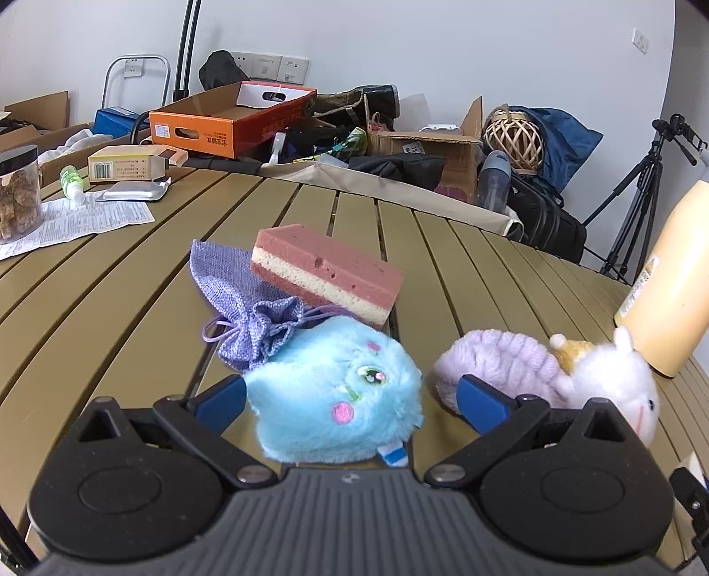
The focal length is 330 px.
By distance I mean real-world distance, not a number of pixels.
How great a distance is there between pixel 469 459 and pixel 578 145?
3.498ft

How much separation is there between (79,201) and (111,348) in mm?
263

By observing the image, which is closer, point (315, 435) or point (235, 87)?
point (315, 435)

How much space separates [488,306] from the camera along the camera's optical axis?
312 millimetres

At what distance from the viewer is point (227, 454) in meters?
0.066

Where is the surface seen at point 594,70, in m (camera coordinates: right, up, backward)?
(0.873, 0.818, -0.739)

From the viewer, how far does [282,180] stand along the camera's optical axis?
49.4 cm

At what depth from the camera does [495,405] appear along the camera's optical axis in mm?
103

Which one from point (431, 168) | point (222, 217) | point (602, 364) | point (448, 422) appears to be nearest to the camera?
point (602, 364)

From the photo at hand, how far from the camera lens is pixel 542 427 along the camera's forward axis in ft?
0.263

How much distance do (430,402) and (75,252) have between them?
328 millimetres

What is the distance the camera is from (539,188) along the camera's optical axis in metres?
0.816

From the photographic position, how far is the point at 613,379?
0.115m

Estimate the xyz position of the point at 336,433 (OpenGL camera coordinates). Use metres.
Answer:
(-0.007, -0.057, -0.130)

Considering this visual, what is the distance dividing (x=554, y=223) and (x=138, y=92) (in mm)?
1292

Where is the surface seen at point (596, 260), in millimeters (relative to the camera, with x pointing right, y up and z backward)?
(944, 138, -1028)

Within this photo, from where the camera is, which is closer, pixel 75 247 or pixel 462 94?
pixel 75 247

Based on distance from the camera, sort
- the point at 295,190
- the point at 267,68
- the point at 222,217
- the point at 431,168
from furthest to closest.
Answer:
the point at 267,68, the point at 431,168, the point at 295,190, the point at 222,217

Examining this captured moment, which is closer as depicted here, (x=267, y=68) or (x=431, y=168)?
(x=431, y=168)

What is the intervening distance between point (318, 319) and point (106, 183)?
419 millimetres

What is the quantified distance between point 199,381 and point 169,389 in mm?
18

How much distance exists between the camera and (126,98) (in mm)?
815

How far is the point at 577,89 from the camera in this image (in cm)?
79.2
